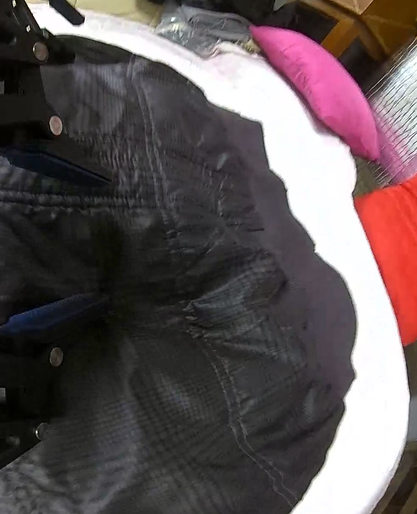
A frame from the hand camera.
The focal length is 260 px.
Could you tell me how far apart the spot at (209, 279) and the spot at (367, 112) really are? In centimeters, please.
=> roughly 67.7 cm
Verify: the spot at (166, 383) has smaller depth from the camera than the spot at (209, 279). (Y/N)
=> Y
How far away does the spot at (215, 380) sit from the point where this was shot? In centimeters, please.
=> roughly 12.6 cm
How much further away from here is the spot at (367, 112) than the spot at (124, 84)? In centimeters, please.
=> roughly 35.1 cm
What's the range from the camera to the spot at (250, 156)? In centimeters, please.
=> roughly 23.7 cm
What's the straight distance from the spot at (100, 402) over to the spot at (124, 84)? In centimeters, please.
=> roughly 21.0 cm
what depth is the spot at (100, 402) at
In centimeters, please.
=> roughly 9.2 cm
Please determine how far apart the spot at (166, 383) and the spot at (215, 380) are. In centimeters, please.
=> roughly 2.8 cm
